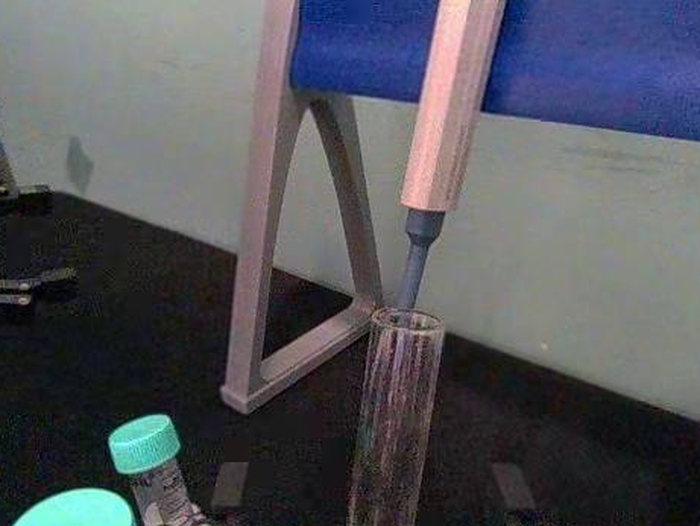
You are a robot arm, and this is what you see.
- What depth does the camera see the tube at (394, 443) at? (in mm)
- 139 mm
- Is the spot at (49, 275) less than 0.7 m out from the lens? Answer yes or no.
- yes
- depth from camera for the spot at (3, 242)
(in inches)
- 26.1 in
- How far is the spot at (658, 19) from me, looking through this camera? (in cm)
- 23.0 cm
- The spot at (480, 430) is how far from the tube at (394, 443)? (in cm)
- 25.1 cm
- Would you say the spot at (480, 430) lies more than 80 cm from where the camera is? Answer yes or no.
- no
